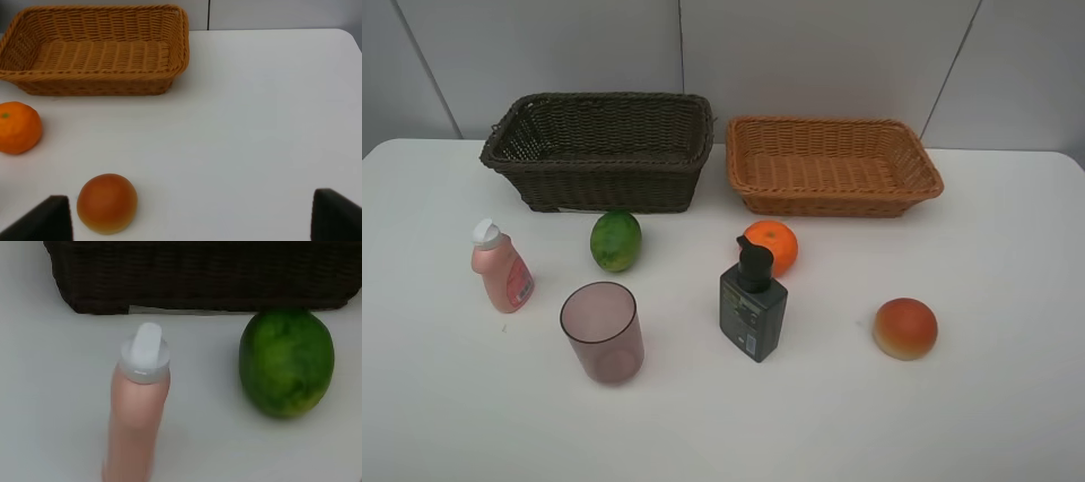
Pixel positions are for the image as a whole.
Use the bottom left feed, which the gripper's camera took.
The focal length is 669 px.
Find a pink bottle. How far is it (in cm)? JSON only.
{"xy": [135, 422], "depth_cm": 37.0}
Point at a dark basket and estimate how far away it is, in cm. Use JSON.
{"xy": [210, 251], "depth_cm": 48.0}
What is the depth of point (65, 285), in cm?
51.8
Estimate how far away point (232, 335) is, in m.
0.531
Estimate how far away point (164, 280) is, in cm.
50.6
